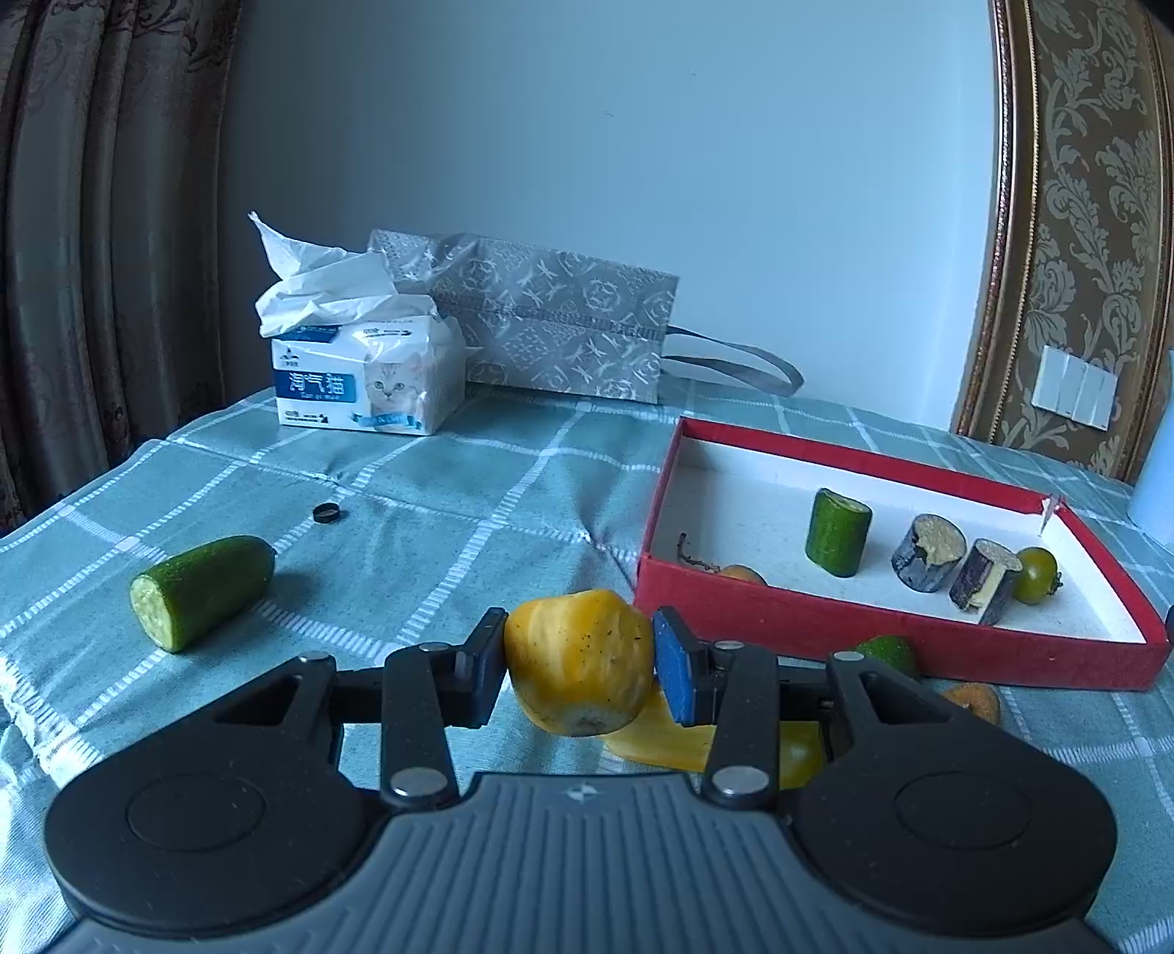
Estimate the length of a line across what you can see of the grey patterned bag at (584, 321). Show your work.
Physical size ≈ 12.0 cm
Opposite edges: (571, 393), (596, 258)
Size in the image = sqrt((596 - 571)^2 + (393 - 258)^2) = 137 px
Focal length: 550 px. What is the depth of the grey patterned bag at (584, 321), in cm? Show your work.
Depth = focal length * physical size / size in the image = 550 * 12.0 / 137 = 48.2 cm
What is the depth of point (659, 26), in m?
0.56
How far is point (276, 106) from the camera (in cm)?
67.8
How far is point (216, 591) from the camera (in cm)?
18.2
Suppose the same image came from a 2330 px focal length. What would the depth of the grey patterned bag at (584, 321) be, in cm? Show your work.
Depth = focal length * physical size / size in the image = 2330 * 12.0 / 137 = 204.1 cm
